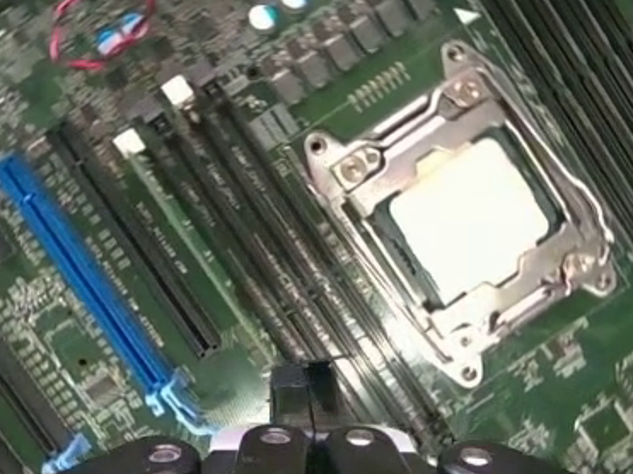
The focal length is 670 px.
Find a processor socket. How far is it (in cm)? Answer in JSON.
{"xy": [468, 215], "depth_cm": 22.3}
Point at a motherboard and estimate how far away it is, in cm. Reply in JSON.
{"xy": [400, 142], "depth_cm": 22.4}
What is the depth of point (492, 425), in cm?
23.3
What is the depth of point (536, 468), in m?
0.098
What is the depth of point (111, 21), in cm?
22.3
